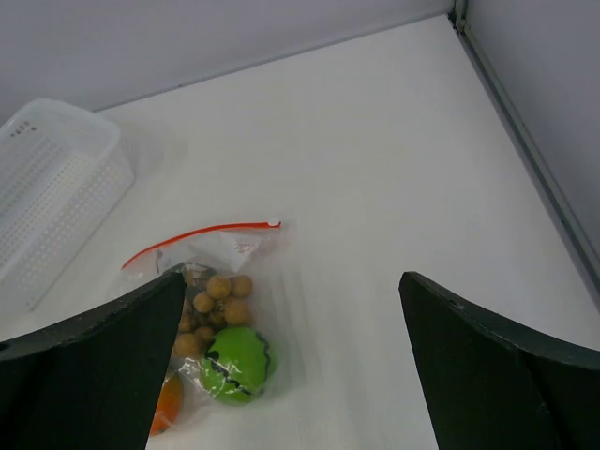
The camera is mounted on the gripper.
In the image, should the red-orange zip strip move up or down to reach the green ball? Down.
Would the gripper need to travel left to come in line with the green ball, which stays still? Yes.
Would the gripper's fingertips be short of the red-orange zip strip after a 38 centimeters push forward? No.
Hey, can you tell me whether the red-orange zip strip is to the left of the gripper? Yes.
